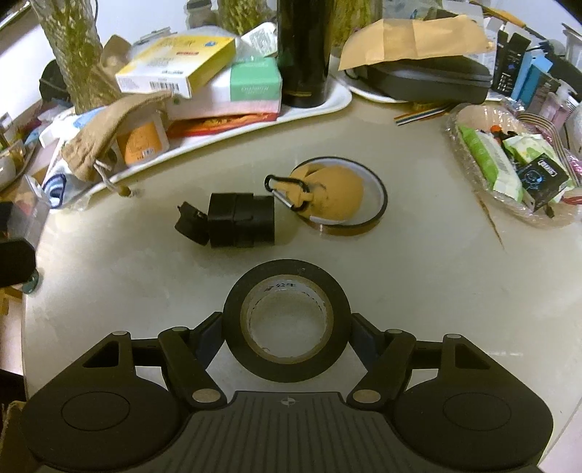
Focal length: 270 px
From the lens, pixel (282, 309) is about 191 mm away.
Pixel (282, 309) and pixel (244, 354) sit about 70 mm from each other.
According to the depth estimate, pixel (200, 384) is 61 mm from the camera.
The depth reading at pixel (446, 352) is 73 mm.
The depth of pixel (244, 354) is 123 mm.
